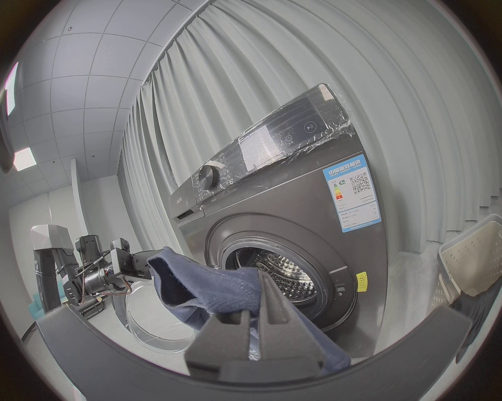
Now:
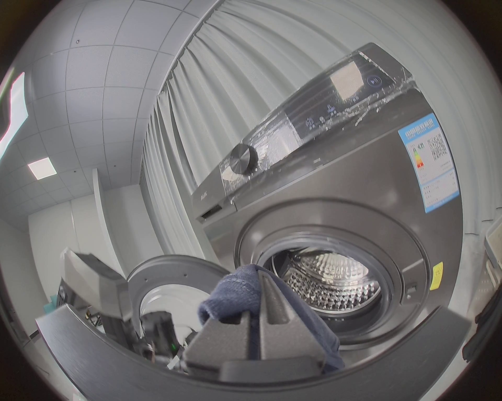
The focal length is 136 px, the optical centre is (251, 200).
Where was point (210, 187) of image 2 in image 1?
[185, 194]
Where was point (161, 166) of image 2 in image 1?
[141, 160]
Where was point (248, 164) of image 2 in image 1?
[211, 182]
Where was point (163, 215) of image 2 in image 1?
[141, 209]
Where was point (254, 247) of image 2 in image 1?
[220, 244]
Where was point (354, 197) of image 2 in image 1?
[286, 215]
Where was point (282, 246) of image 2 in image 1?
[238, 246]
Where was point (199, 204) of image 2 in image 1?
[175, 206]
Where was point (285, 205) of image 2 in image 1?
[240, 215]
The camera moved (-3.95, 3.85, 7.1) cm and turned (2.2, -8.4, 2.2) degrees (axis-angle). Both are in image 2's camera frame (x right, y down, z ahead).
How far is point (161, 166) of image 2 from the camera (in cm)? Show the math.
Same point in image 1: (141, 160)
Lens distortion: too large to triangulate
Estimated depth ≈ 151.2 cm
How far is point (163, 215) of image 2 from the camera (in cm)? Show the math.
Same point in image 1: (141, 209)
Lens distortion: too large to triangulate
Estimated depth ≈ 188.1 cm
